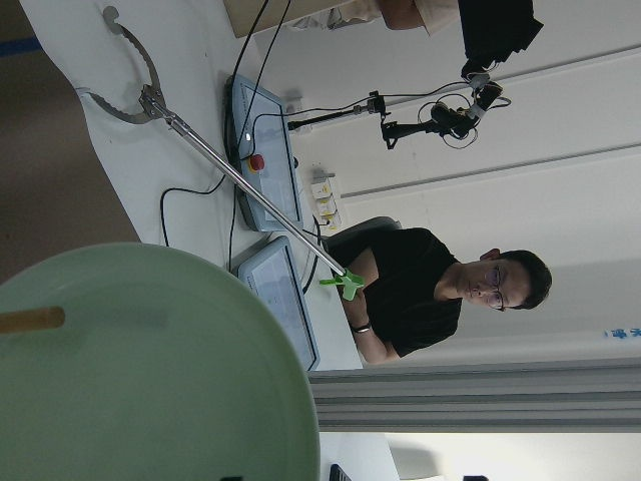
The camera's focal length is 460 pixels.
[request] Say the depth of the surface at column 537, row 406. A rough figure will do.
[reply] 0.40 meters
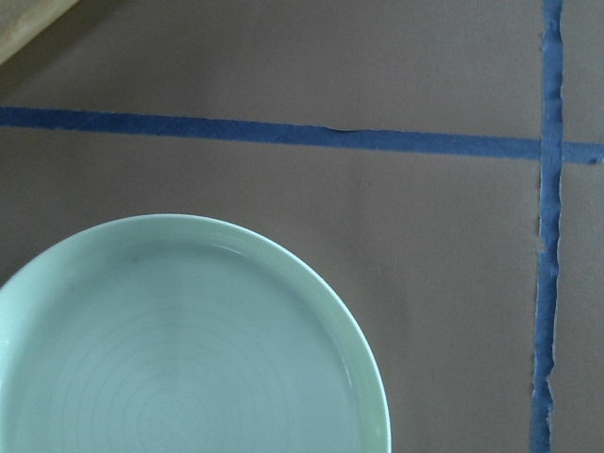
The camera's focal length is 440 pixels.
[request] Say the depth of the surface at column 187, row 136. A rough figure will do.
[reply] 0.21 meters
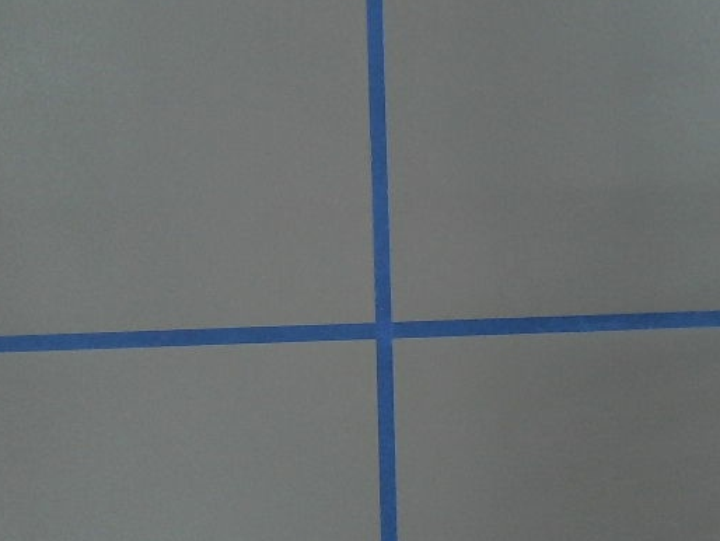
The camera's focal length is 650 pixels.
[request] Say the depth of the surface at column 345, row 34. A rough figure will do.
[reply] 0.41 meters
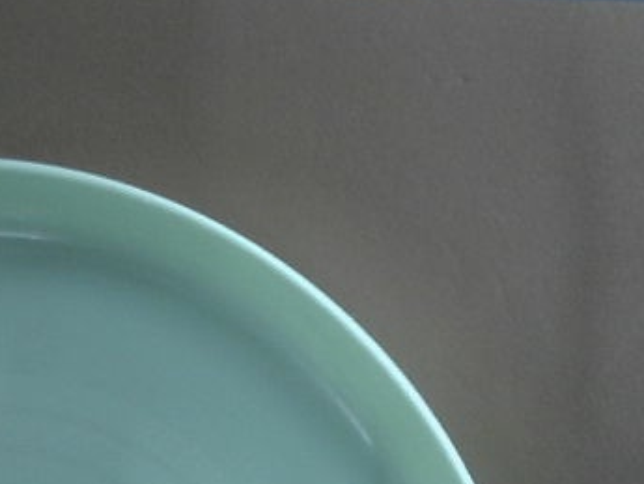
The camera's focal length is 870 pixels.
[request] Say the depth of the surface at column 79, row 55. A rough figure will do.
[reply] 0.17 meters
